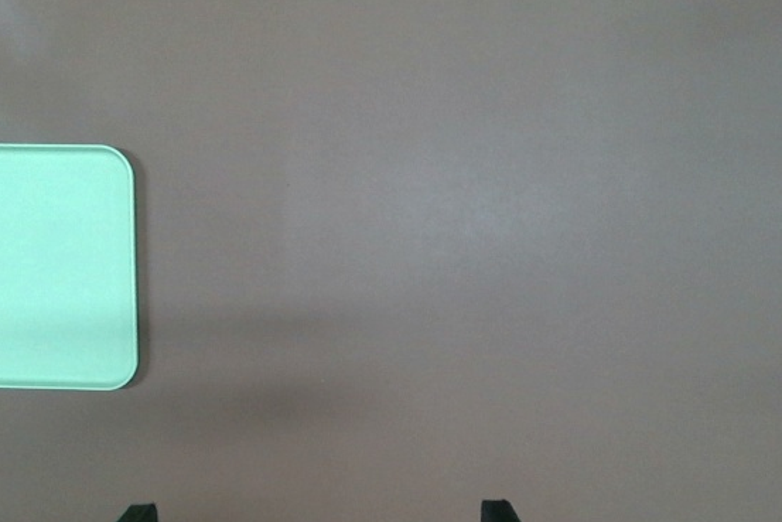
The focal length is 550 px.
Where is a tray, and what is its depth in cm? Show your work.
Pixel: (19, 269)
Edges: (19, 146), (19, 386)
Span in the image = 386 - 146 = 240 px
Real span ≈ 26.4 cm
Depth = focal length × real span / span in the image = 550 × 26.4 / 240 = 60.5 cm
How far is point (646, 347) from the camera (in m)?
0.591
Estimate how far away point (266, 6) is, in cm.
56.2
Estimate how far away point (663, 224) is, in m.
0.576
